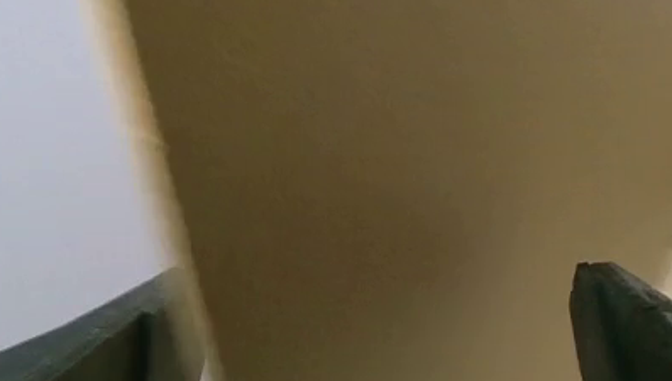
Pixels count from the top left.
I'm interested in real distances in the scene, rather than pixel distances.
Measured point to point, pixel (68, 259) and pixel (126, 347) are 0.53 meters apart.
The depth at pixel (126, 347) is 0.12 meters.
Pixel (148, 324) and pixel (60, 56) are 0.51 meters apart.
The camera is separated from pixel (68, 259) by 0.61 meters.
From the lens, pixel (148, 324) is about 0.12 meters away.
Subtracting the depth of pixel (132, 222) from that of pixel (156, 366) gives -0.50 meters.
